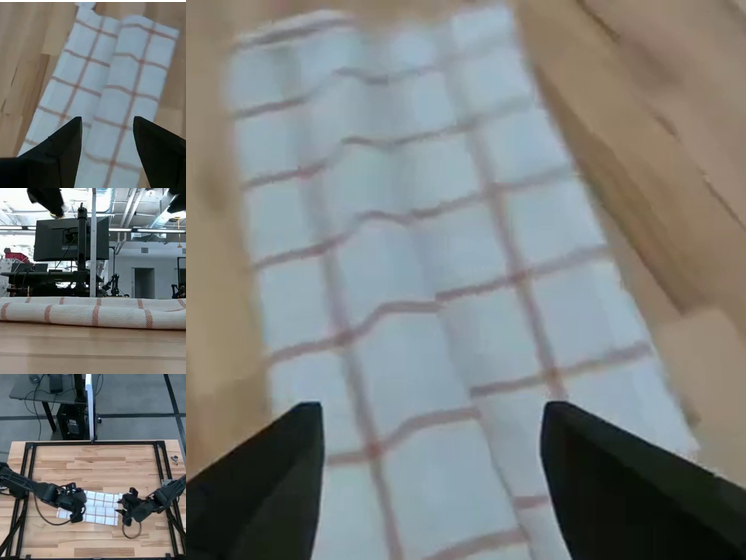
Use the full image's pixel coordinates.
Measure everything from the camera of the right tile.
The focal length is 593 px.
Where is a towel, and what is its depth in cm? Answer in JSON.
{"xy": [407, 274], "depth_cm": 32.9}
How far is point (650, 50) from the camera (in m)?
0.377
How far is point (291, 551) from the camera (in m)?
0.081
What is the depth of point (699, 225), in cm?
31.7
